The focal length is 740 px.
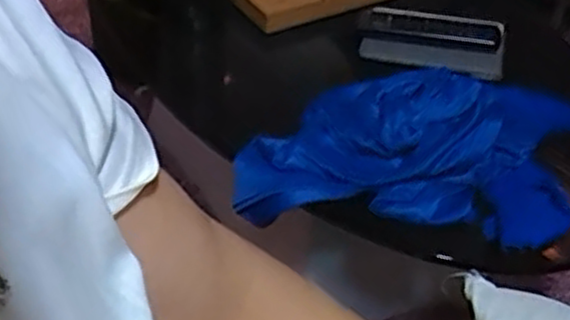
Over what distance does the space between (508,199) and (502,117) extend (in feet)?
0.326

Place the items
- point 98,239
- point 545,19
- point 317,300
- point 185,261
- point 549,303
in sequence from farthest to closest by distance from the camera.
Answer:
point 545,19, point 549,303, point 317,300, point 185,261, point 98,239

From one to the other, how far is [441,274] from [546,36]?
1.078m

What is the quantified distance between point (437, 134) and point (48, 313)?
2.015ft

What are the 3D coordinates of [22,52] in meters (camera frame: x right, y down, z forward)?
(-0.082, -0.034, 0.233)

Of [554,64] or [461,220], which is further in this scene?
[554,64]

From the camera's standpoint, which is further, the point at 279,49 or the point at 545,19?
the point at 545,19

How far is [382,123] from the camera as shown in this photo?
30.20 inches

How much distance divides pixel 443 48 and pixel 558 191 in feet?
0.910

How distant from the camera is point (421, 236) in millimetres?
741

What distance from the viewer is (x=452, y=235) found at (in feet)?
2.396

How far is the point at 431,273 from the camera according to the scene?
737 mm

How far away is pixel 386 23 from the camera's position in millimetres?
989

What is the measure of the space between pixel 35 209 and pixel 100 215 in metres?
0.032

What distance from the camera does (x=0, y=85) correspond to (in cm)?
22.0

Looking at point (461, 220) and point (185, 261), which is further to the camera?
point (461, 220)

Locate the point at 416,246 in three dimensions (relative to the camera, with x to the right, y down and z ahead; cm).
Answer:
(13.2, 8.7, 74.3)

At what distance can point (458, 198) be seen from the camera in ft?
2.507

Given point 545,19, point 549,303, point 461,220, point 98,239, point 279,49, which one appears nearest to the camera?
point 98,239

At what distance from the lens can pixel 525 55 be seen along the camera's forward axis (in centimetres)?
169.8

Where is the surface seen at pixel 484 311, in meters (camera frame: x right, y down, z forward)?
(0.147, 0.112, 0.545)

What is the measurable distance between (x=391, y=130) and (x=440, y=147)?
59 millimetres
